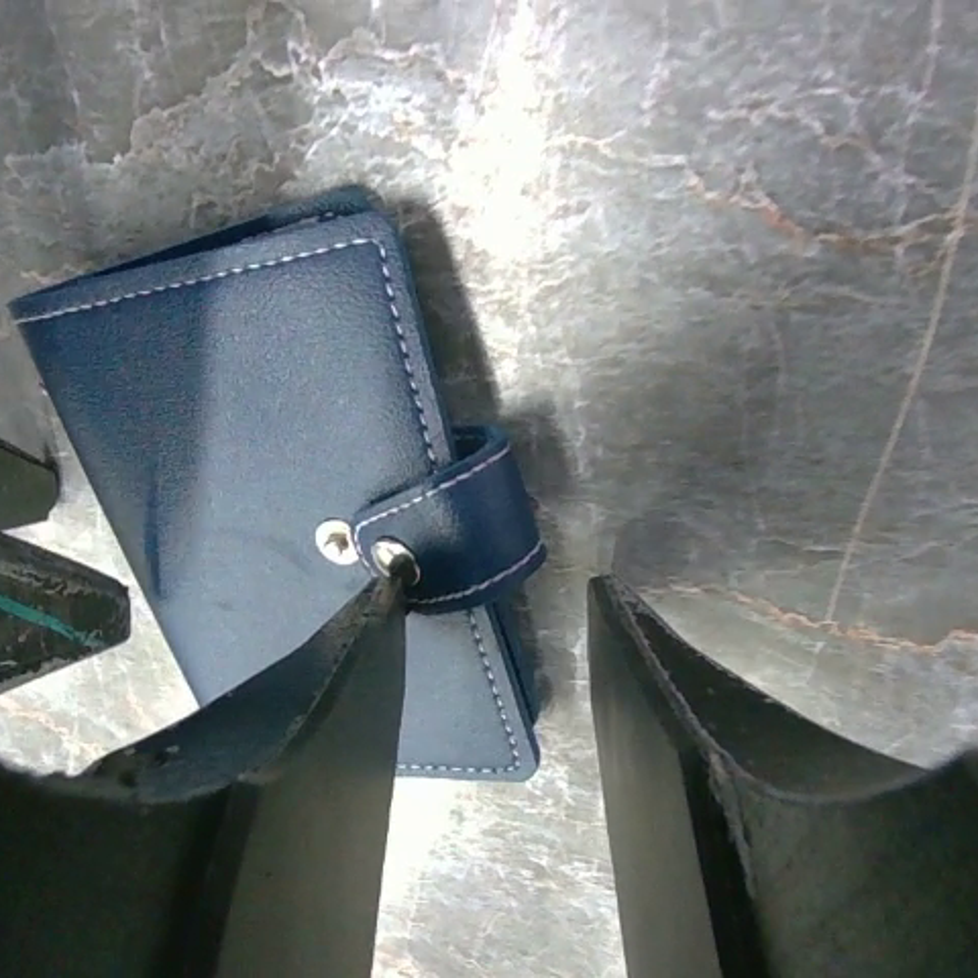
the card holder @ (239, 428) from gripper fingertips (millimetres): 53
